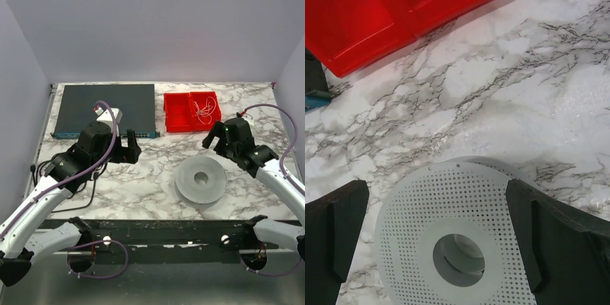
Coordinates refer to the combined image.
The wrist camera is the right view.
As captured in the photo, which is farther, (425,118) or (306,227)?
(425,118)

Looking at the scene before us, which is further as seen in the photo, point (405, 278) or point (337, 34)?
point (337, 34)

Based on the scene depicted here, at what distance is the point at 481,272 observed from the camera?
252 mm

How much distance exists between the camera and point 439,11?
270mm

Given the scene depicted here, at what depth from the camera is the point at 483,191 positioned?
0.763ft

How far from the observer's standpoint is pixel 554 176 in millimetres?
275

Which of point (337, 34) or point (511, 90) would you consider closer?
point (511, 90)

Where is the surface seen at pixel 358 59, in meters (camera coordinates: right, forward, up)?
(-0.124, 0.308, 0.117)

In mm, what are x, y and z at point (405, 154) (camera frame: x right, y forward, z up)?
(-71, 333, -3)

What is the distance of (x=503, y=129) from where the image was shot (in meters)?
0.289

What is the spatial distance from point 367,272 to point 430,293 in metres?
0.159

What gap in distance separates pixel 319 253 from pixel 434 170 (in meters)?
0.160

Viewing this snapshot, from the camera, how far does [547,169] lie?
0.277 metres

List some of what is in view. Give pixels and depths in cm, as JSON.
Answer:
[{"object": "spool", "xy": [451, 210], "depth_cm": 24.4}]

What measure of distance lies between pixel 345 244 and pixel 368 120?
0.852ft

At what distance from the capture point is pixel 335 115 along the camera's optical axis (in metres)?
0.367

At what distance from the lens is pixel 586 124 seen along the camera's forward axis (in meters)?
0.262

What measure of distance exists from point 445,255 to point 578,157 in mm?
174
